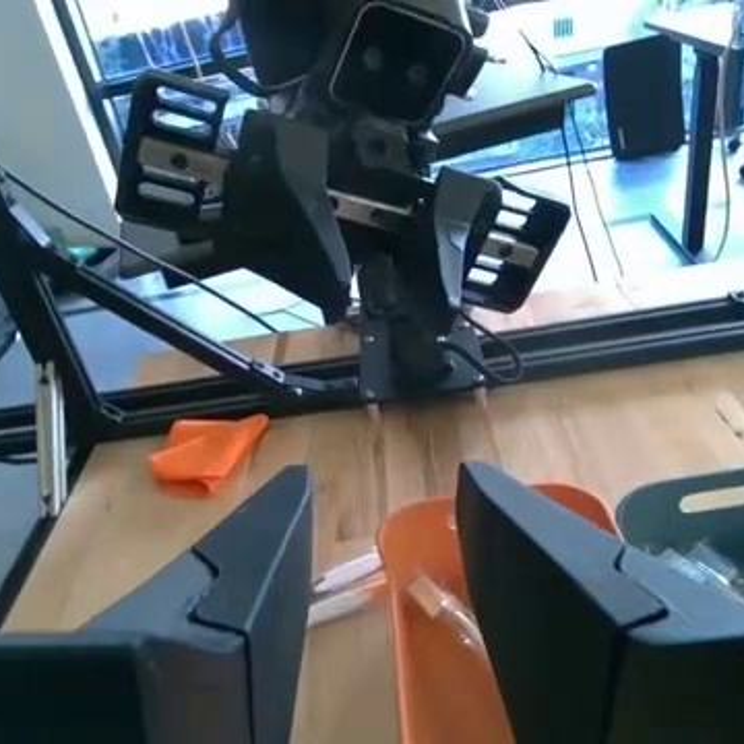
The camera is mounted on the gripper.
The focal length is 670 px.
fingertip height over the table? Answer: The drop is 32.4 centimetres.
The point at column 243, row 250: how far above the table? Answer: It's 31.1 centimetres up.
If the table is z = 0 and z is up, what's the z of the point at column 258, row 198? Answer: Its height is 32.9 centimetres.
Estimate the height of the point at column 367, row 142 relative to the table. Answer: It's 33.1 centimetres up.
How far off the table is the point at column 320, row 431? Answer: It's 0.0 centimetres up.
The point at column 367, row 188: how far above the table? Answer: It's 31.4 centimetres up.
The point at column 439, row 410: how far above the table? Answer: Its height is 0.0 centimetres.
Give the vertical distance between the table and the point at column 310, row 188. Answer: It's 33.1 centimetres up.
